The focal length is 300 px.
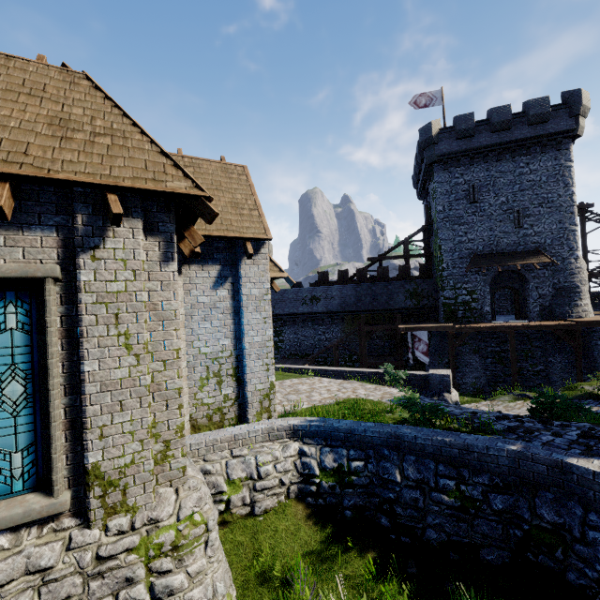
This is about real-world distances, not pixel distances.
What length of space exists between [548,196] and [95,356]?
30832 mm

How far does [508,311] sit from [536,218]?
11088 mm

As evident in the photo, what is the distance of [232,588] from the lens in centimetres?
581

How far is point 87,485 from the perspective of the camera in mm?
4887

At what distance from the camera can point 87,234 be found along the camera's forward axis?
5004 millimetres

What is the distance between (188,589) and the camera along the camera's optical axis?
5227 millimetres

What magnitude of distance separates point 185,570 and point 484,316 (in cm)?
2618

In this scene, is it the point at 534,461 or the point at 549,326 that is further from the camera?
the point at 549,326

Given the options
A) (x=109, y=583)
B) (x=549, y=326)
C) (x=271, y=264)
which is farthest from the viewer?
(x=549, y=326)

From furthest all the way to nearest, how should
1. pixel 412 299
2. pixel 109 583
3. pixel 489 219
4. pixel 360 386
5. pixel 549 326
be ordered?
pixel 412 299
pixel 489 219
pixel 549 326
pixel 360 386
pixel 109 583

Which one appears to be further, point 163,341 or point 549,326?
point 549,326

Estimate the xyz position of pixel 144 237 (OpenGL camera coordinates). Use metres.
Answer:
(-2.88, 1.16, -5.57)

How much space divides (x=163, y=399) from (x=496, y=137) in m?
30.1

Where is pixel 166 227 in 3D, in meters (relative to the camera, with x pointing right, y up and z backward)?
(-2.56, 1.39, -5.75)

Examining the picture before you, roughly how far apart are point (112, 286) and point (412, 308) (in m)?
27.0

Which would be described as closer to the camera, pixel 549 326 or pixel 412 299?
pixel 549 326

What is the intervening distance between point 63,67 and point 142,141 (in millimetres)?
2651

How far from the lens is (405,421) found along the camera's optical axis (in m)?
8.83

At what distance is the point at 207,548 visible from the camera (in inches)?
218

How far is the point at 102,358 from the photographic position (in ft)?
16.5

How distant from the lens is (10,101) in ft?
17.3

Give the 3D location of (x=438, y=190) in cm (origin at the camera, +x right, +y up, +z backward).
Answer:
(1196, 944, -2594)

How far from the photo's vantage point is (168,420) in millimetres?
5633
